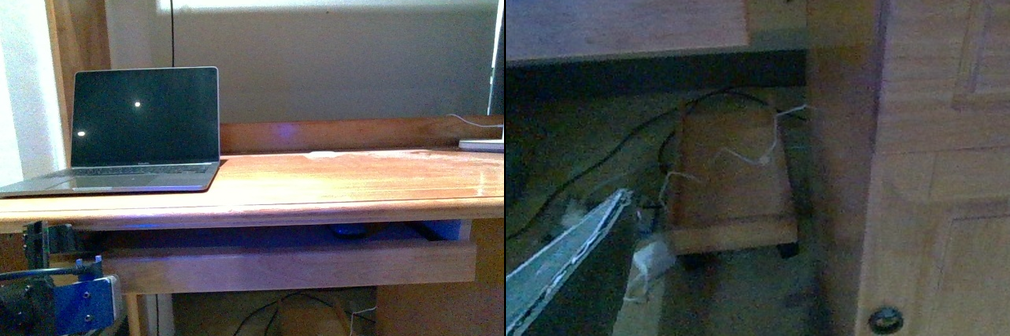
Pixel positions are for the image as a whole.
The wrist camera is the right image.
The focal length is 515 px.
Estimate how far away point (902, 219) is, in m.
0.51
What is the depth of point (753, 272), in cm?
110.8
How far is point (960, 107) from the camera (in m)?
0.43
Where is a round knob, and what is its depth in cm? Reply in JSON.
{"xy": [885, 318], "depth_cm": 58.9}
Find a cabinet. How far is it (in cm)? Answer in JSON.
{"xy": [1005, 168], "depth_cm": 47.1}
